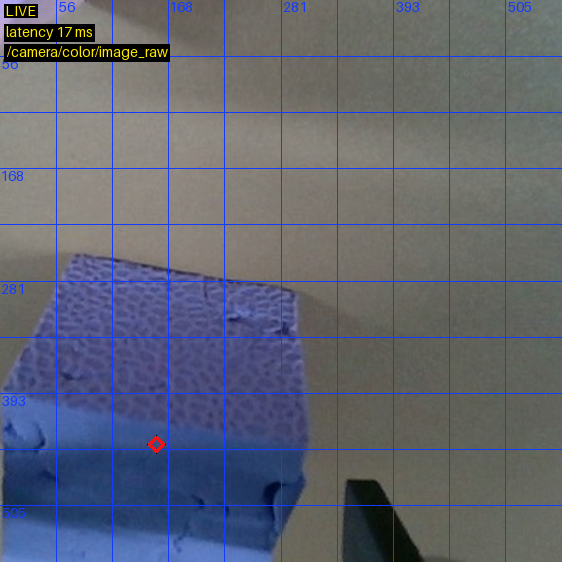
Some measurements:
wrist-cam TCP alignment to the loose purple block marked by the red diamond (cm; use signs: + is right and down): [0, -3]
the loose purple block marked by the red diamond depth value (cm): 13
